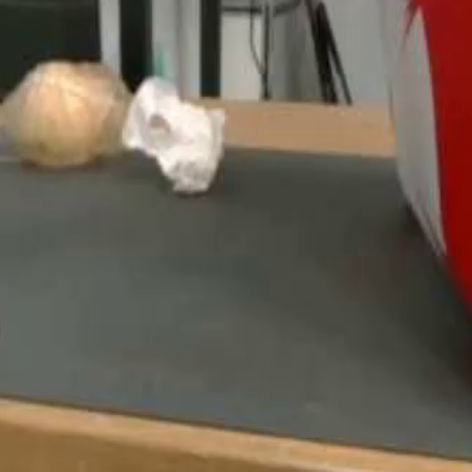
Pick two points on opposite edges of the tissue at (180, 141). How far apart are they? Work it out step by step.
True size ≈ 7.5 cm
Edge pixels: (128, 111), (219, 164)
Apparent size = √((219 - 128)² + (164 - 111)²) = 105 px
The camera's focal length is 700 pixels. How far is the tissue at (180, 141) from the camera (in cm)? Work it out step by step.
Distance from the camera = focal length × true size / apparent size = 700 × 7.5 / 105 = 50.0 cm
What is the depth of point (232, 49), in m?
2.133
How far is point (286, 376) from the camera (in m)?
0.278
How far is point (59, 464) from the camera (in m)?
0.252
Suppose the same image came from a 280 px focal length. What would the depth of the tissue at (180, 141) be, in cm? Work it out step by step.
Distance from the camera = focal length × true size / apparent size = 280 × 7.5 / 105 = 20.0 cm
